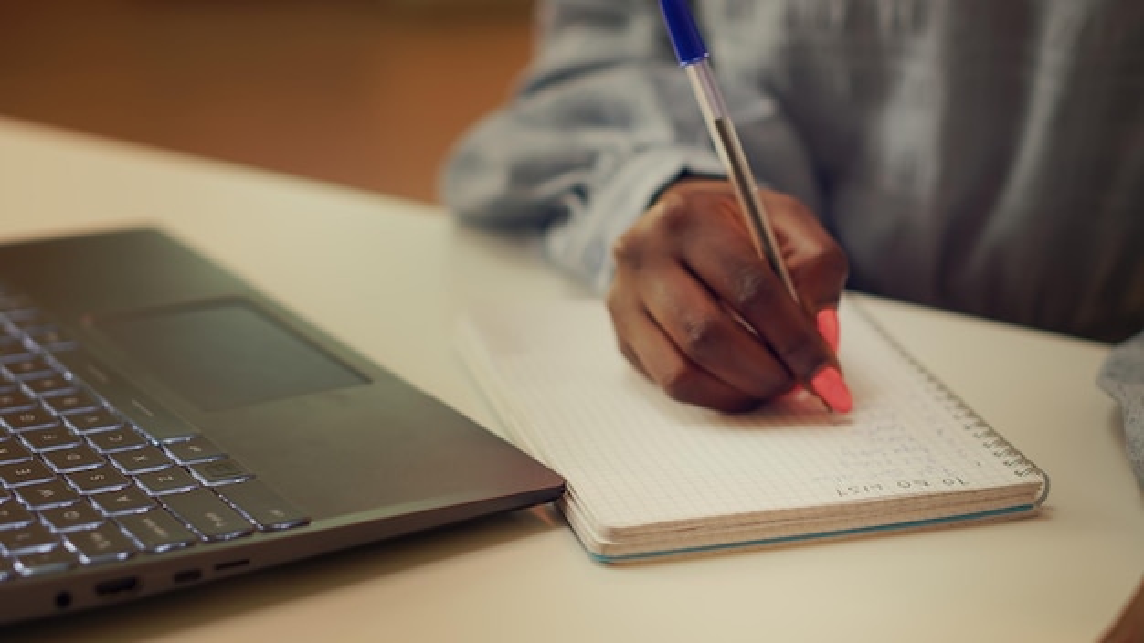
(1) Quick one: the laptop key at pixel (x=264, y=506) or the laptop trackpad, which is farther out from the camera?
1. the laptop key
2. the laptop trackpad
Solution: 2
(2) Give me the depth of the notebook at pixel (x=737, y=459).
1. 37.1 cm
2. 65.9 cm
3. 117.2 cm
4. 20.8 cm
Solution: 2
